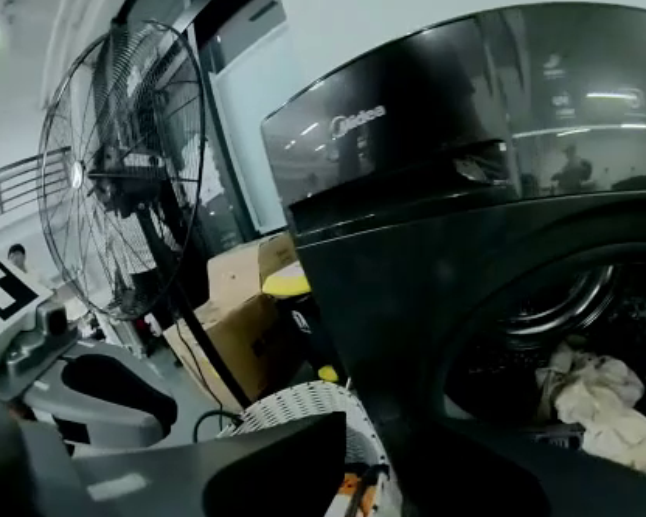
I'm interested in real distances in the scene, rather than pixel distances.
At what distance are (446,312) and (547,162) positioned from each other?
139mm

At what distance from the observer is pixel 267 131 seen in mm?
224

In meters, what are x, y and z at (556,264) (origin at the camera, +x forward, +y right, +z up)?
(0.119, 0.165, 0.003)

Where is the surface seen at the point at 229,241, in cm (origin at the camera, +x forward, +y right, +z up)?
(199.3, -77.9, 15.2)

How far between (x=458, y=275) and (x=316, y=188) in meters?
0.140

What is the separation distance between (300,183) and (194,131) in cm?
216.0

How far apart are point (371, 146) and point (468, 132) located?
0.222ft

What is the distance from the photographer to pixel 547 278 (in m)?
0.127

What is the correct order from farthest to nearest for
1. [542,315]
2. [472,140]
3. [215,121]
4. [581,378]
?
1. [215,121]
2. [542,315]
3. [581,378]
4. [472,140]

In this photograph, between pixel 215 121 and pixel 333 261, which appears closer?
pixel 333 261

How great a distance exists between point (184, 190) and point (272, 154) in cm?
230.0

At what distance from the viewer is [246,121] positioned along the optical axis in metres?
1.575

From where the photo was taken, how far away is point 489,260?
5.65 inches

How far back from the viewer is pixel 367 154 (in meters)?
0.172

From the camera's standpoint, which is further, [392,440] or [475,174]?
[392,440]

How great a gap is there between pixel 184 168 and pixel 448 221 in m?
2.445

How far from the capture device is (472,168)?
0.432 ft

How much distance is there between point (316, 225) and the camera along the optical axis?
223 millimetres

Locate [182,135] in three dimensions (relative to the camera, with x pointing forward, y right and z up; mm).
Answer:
(1938, -1243, 1082)

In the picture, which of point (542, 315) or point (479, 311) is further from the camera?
point (542, 315)

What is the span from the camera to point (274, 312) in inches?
45.89

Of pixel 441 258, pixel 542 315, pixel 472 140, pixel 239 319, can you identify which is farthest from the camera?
pixel 239 319

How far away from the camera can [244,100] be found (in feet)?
5.012
